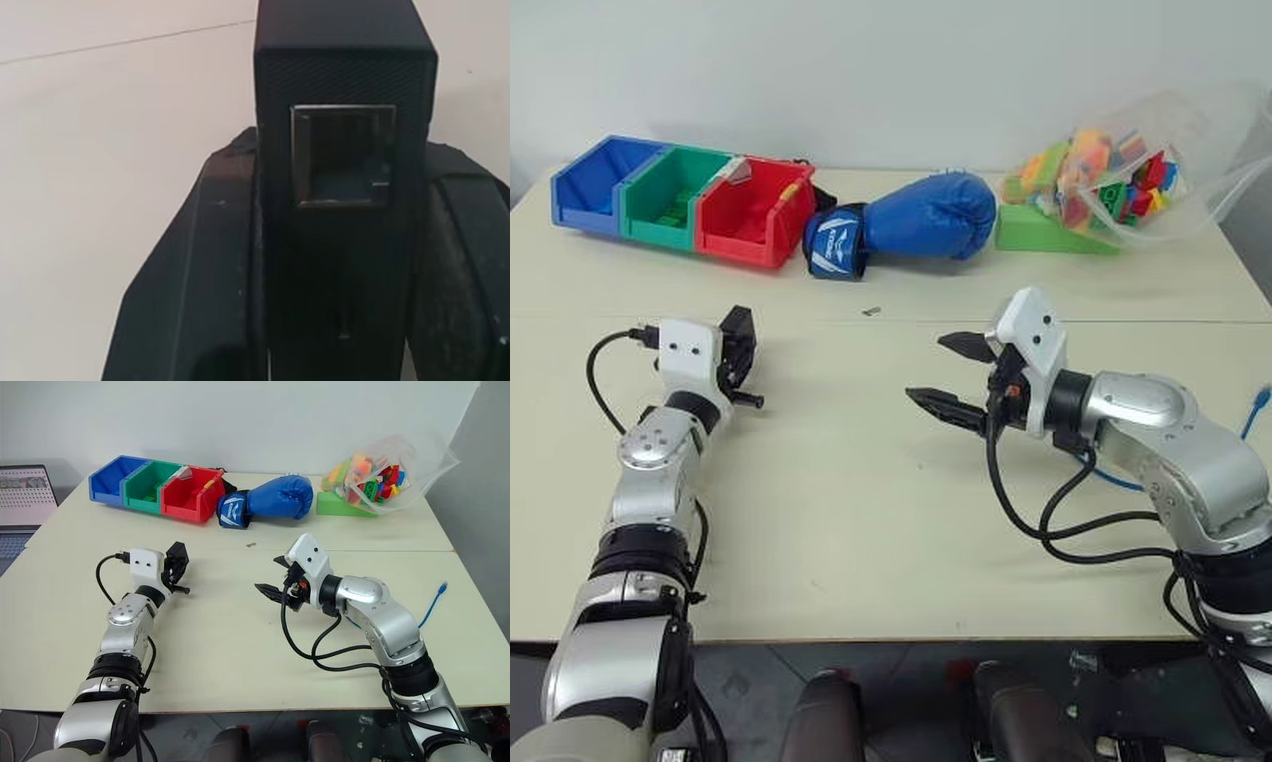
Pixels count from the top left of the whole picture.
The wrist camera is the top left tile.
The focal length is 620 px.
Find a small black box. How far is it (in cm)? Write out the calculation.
Pixel: (340, 114)
Endpoints: (258, 160), (423, 160)
Apparent span = 423 - 258 = 165 px
True span ≈ 1.9 cm
Distance from the camera = focal length · true span / apparent span = 620 · 1.9 / 165 = 7.1 cm
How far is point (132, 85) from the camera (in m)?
0.17
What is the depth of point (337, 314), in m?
0.08
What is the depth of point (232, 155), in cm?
8.7
